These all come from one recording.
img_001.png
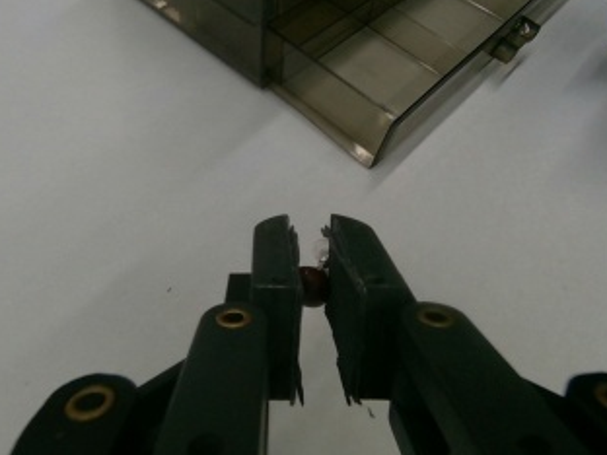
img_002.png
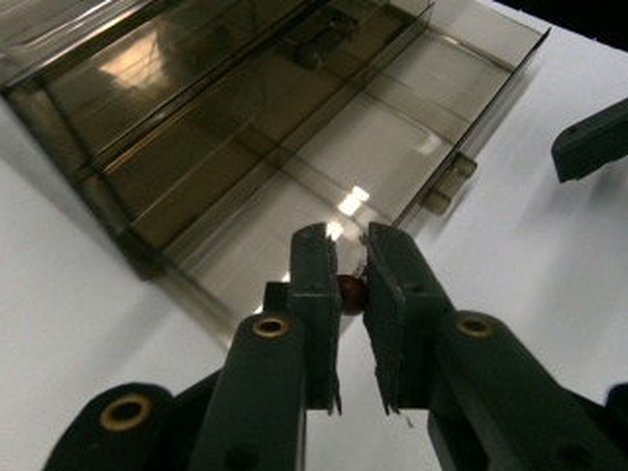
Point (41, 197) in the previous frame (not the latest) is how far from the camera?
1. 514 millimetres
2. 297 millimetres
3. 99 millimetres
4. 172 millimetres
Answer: 4
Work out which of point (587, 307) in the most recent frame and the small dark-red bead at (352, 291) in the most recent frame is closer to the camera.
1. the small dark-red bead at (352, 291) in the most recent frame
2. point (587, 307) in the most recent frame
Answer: 1
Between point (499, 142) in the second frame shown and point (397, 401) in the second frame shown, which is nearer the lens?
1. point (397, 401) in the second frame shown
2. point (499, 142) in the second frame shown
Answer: 1
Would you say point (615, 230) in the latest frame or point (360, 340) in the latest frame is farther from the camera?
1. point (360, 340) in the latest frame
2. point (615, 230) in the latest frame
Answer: 2
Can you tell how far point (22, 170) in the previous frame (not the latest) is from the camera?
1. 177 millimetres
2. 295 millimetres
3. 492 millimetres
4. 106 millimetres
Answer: 1
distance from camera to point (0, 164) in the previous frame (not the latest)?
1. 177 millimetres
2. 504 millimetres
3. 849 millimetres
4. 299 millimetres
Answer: 1
